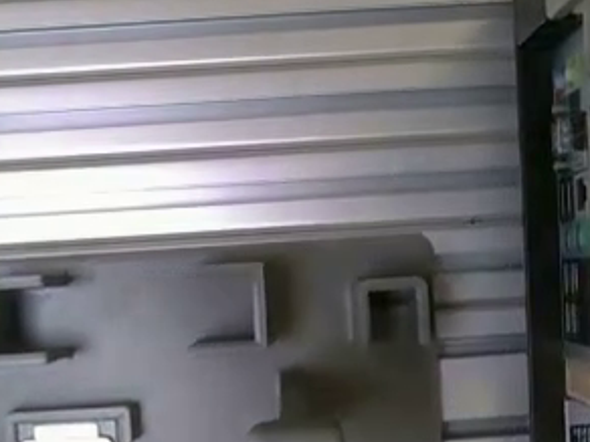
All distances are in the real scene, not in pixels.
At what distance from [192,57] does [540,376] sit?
0.218 m

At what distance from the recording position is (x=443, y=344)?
375 millimetres

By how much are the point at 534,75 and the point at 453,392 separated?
15.0 centimetres

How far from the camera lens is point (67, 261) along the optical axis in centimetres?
36.9

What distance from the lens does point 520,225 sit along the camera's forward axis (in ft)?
1.240

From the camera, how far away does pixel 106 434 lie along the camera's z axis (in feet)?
1.152

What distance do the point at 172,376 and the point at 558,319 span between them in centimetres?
17.8

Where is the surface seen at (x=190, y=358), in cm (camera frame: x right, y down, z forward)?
(-4.8, 6.4, 36.5)

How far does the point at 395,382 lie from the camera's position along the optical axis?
1.201 feet

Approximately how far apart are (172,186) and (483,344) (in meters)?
0.165

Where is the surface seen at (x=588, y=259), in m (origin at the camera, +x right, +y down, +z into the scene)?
(0.120, 0.016, 0.324)

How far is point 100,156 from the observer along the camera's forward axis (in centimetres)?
37.8

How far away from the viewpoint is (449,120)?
1.247ft

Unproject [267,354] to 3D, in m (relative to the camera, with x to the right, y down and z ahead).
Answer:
(-0.013, 0.062, 0.366)

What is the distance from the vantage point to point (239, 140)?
1.243 ft

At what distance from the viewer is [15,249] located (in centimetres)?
37.4

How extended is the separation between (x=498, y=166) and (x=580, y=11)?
0.277ft
